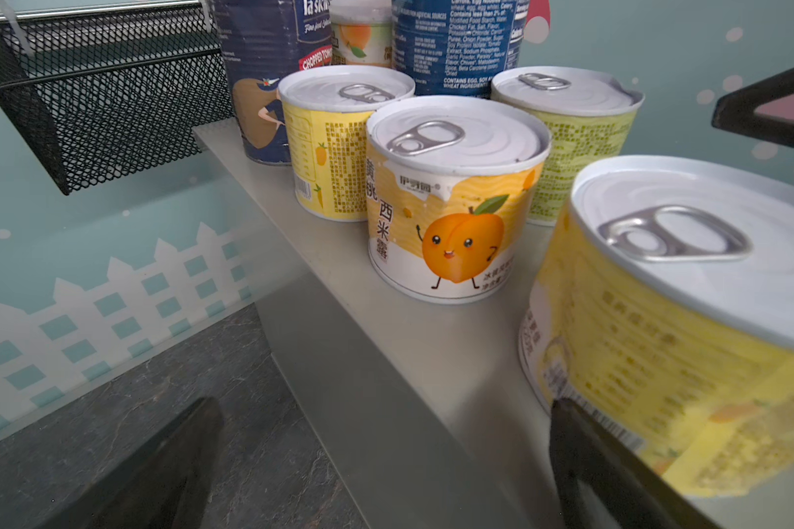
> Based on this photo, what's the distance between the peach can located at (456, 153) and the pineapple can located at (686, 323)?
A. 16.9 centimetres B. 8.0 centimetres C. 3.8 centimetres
B
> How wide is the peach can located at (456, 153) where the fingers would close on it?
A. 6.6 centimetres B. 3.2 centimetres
A
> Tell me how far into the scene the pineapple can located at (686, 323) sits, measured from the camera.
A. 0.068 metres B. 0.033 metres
A
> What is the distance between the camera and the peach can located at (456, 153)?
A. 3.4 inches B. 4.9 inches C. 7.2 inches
B
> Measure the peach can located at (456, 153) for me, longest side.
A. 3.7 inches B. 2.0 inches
A
